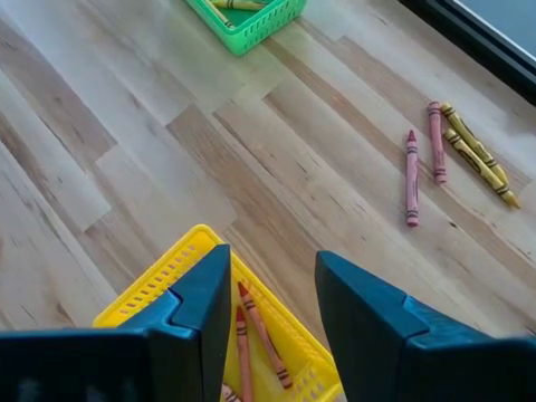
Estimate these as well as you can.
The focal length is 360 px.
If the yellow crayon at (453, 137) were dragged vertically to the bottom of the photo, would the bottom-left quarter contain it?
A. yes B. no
B
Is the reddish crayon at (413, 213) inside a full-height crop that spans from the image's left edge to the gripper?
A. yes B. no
B
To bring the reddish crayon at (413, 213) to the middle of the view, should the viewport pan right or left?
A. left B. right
B
